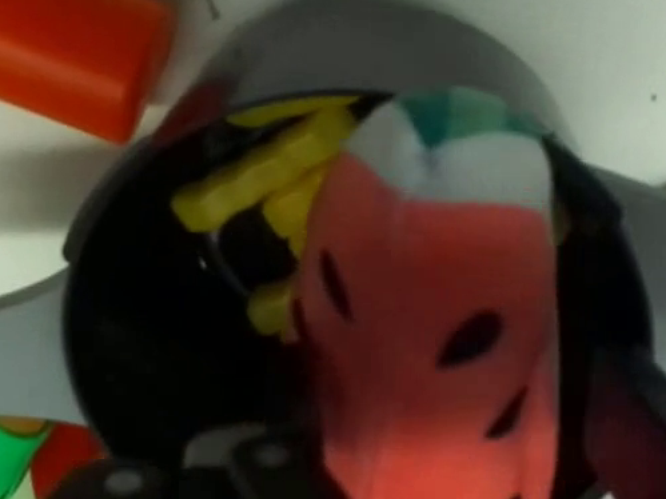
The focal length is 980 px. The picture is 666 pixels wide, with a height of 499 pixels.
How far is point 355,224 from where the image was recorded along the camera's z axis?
15.7 cm

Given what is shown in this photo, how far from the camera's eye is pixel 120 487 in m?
0.113

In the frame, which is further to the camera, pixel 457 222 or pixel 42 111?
pixel 42 111

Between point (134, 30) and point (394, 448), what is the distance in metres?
0.123

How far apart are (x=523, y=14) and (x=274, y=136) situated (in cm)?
6.8

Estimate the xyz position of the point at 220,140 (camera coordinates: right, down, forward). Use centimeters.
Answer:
(-2.9, -2.8, 24.9)

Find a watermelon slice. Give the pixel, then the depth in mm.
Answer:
(431, 326), 152 mm

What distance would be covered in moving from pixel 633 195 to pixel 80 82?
4.89 inches

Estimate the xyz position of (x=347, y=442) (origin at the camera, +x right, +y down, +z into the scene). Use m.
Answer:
(0.002, 0.031, 0.157)

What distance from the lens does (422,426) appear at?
0.153 metres

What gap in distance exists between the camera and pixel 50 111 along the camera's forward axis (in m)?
0.230

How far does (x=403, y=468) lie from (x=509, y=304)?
31 mm

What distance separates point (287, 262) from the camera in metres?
0.269

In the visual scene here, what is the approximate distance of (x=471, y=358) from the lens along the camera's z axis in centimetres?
15.3

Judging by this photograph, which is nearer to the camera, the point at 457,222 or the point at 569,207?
the point at 457,222

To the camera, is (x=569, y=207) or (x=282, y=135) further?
(x=282, y=135)

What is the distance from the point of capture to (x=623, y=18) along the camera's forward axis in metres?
0.241

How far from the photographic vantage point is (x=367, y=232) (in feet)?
0.508
